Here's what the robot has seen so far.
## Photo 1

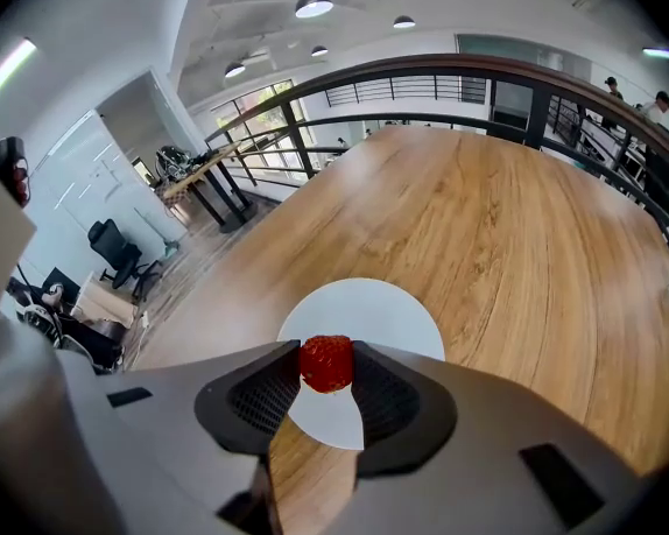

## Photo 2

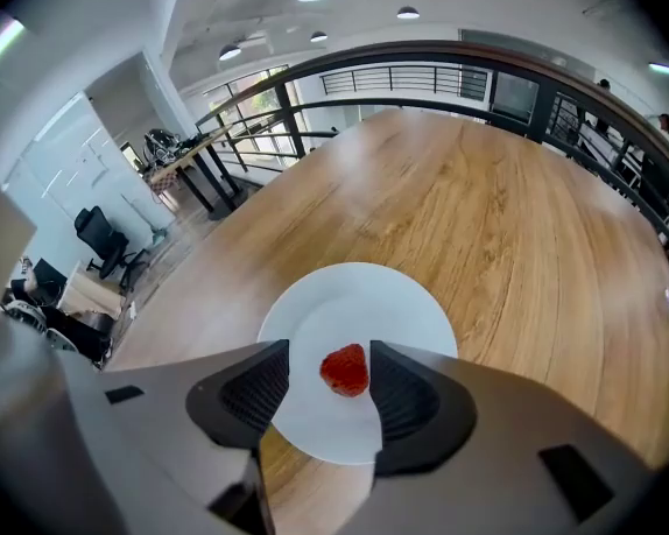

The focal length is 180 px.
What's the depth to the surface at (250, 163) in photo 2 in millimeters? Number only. 1876
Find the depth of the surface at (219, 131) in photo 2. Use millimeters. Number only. 1128
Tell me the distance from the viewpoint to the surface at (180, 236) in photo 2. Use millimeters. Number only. 1783
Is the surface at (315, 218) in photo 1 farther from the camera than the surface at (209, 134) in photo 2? No.
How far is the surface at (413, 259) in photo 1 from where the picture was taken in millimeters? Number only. 214
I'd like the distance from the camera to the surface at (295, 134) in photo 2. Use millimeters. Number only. 1004
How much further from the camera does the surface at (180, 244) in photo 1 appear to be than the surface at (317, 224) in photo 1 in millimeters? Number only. 1898
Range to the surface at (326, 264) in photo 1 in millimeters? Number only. 245
